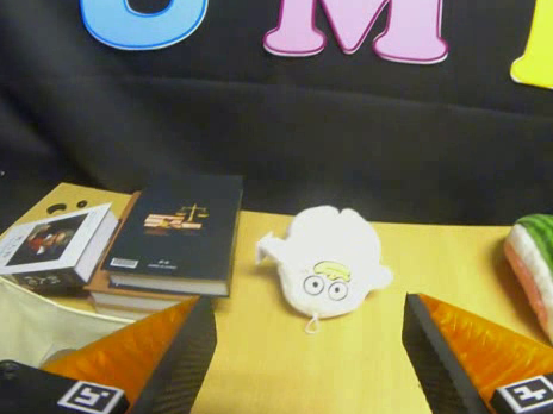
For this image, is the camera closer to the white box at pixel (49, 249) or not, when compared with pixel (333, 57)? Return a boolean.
True
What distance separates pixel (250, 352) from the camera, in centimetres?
50.2 cm.
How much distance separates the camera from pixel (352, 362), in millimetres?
480 mm.
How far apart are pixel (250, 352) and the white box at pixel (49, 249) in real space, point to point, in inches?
13.4 in.
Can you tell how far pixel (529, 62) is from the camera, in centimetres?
64.0 cm.
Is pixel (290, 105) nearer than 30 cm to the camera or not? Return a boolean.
False
